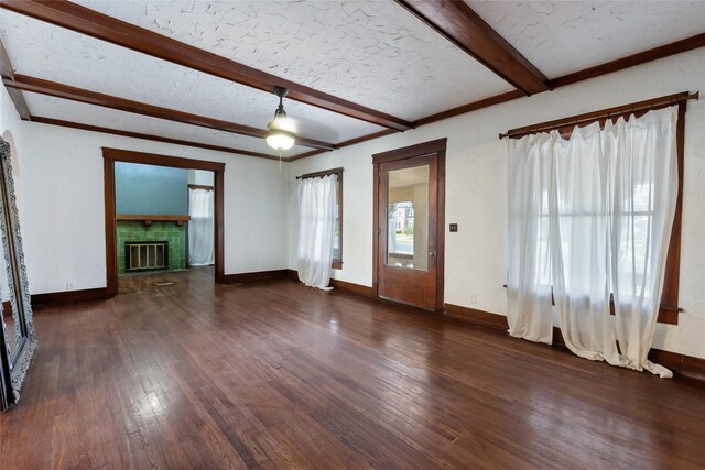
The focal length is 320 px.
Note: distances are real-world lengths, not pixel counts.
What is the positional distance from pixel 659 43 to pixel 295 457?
4.01 metres

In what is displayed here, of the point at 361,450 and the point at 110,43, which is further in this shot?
the point at 110,43

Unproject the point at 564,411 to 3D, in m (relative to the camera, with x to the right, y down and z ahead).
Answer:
(1.41, 1.17, 2.09)

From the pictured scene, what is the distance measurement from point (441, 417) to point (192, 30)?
3323 millimetres

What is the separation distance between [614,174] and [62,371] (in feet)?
16.4

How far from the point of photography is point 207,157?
20.2 feet

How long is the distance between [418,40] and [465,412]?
278cm

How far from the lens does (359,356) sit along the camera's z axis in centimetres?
296

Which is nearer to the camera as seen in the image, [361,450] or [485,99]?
[361,450]

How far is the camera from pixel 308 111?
4.18m

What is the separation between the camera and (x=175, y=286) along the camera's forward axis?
6.12 metres

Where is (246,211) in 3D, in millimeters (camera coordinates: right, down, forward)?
(-2279, -496, 6758)

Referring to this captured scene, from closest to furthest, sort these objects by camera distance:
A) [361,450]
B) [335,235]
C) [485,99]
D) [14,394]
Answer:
[361,450], [14,394], [485,99], [335,235]

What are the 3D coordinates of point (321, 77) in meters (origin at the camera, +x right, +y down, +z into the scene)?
(-0.32, -1.59, 3.18)

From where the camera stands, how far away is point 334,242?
604 cm

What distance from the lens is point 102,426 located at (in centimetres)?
191

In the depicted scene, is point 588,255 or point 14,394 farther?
point 588,255

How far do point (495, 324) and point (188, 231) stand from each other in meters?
8.23

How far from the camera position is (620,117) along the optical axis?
2.78m

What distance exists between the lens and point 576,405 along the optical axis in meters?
2.16

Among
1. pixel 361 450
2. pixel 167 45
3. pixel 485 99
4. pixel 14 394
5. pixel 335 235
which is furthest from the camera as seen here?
pixel 335 235

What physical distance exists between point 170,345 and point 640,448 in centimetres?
372

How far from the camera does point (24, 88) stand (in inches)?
129
